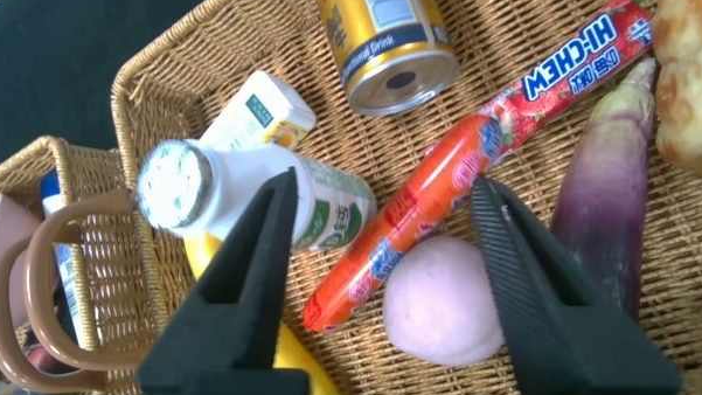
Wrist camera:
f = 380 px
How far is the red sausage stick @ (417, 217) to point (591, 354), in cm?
12.9 centimetres
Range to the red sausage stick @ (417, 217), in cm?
20.0 centimetres
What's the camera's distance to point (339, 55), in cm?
21.0 centimetres
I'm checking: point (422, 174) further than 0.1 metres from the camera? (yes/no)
yes
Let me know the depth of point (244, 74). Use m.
0.311 metres
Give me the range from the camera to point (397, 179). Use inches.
9.8 inches
